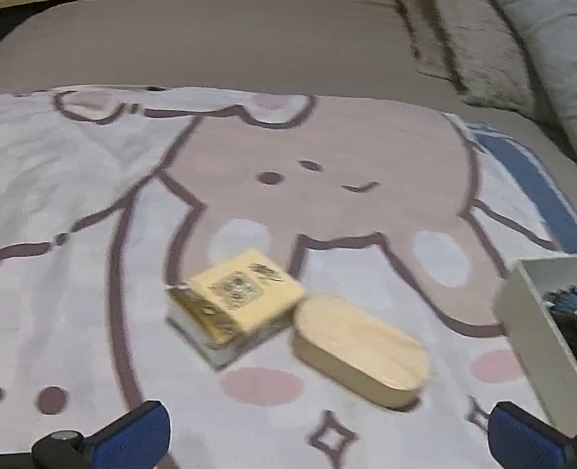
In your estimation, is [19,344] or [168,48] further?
[168,48]

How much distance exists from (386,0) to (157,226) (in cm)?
88.0

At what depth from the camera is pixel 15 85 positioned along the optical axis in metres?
0.55

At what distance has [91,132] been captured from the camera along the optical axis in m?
0.46

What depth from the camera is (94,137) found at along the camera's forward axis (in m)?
0.46

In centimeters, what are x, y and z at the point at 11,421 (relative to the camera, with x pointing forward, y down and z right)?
(22.7, 10.0, -16.0)

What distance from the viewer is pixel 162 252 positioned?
0.34 m

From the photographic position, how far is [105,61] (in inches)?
24.65

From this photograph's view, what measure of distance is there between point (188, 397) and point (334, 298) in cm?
11.3

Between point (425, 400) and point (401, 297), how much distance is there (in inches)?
3.41

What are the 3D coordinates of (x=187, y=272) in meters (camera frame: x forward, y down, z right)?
(0.333, 0.026, -0.071)

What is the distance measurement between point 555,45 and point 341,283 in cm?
55.3

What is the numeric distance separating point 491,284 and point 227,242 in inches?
8.37

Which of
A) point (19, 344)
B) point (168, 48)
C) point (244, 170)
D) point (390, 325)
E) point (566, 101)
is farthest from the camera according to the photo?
point (168, 48)

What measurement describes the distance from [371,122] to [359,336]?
12.09 inches

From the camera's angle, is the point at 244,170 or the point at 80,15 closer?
the point at 244,170

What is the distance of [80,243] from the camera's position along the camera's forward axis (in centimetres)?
34.4

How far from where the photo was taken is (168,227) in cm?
36.5

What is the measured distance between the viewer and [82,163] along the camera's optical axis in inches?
16.62

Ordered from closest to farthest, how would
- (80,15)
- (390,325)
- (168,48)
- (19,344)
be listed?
(19,344) < (390,325) < (168,48) < (80,15)

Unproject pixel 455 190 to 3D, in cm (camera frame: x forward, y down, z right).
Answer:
(45.1, -4.5, 16.1)

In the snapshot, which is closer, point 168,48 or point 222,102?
point 222,102

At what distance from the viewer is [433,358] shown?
302 millimetres
